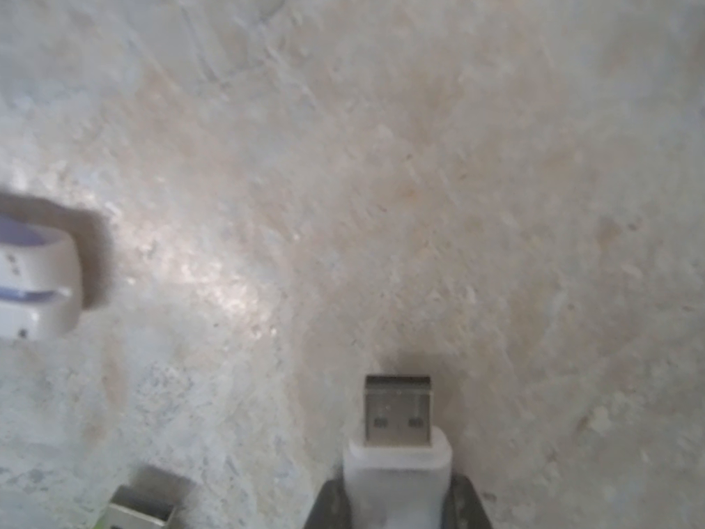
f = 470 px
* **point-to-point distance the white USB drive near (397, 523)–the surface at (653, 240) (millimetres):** 65
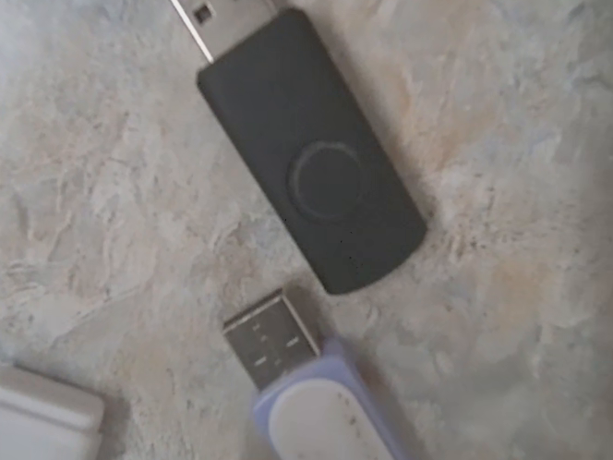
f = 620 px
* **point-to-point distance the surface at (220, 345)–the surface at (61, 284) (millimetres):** 29
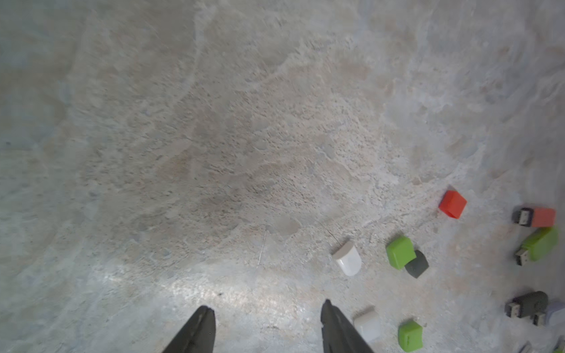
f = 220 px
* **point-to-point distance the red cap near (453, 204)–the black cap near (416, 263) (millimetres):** 52
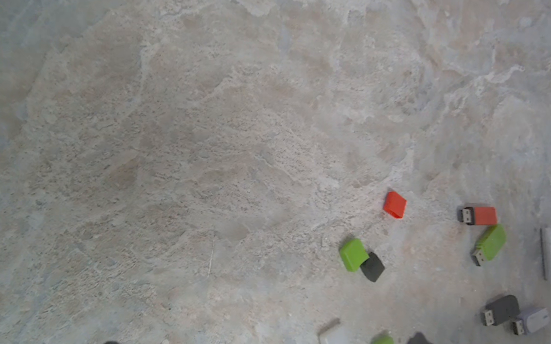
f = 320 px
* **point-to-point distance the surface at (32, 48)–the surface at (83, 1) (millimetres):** 38
